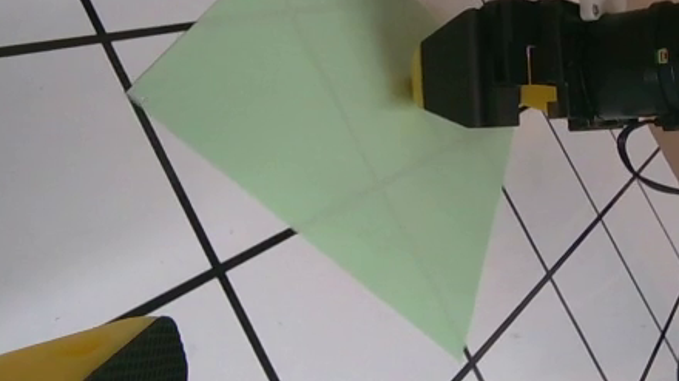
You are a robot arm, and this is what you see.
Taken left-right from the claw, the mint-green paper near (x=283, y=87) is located 2.7 in left.
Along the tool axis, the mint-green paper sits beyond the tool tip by 7.8 in.
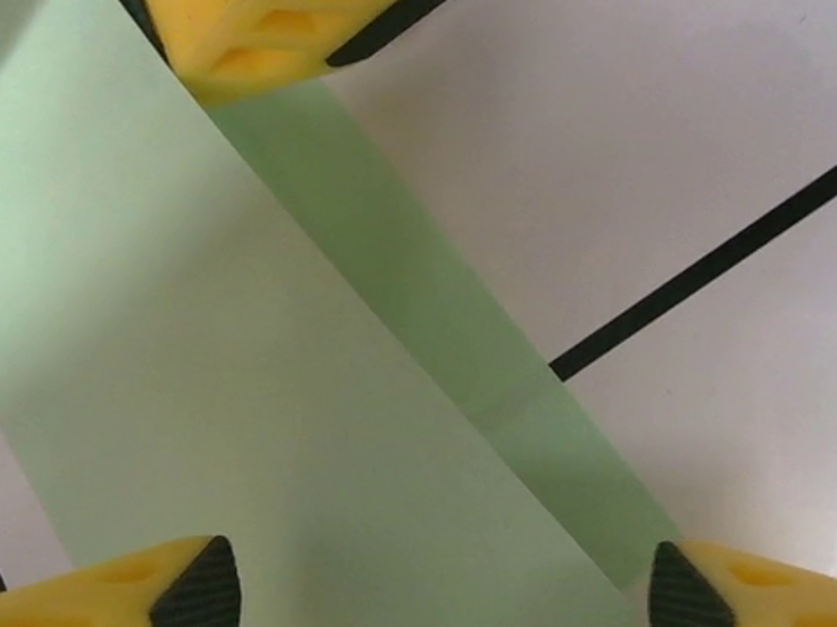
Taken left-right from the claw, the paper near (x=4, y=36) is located 3.7 in left.
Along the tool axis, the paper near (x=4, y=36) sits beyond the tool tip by 3.6 in.
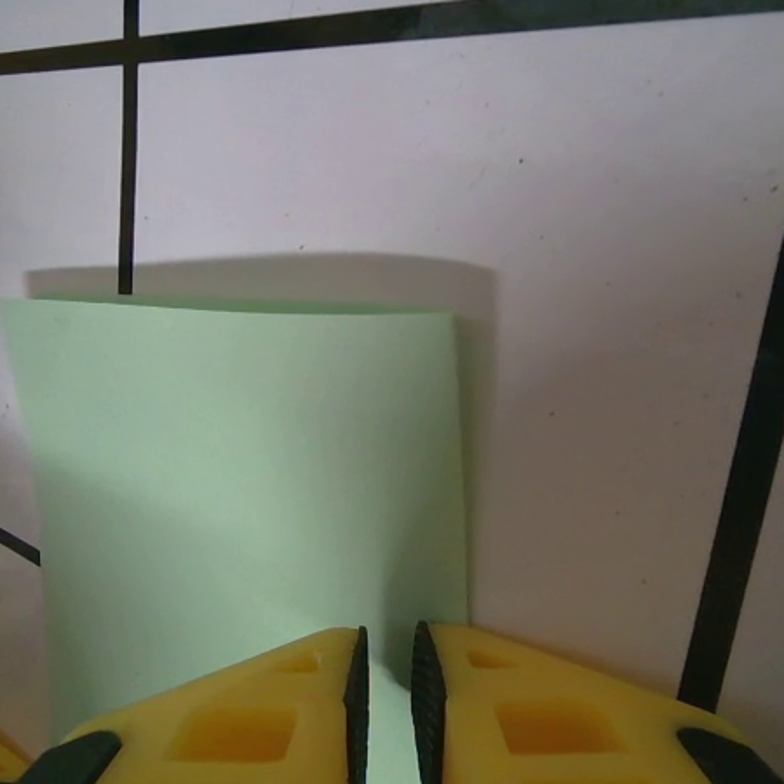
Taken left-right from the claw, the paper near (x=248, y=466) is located 0.9 in left.
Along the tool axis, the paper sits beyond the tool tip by 0.9 in.
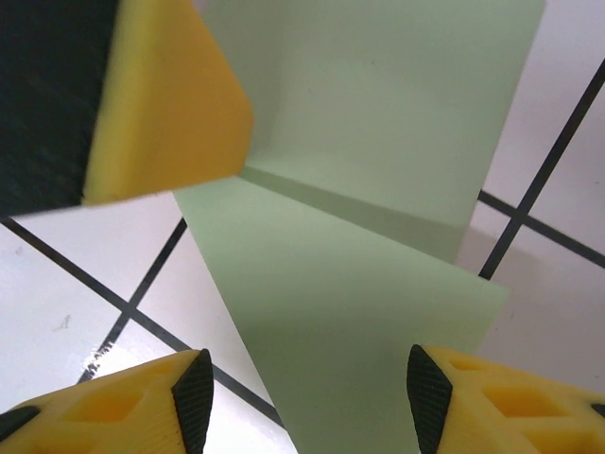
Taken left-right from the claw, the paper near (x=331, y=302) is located 0.3 in right.
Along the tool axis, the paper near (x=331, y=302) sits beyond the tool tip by 1.4 in.
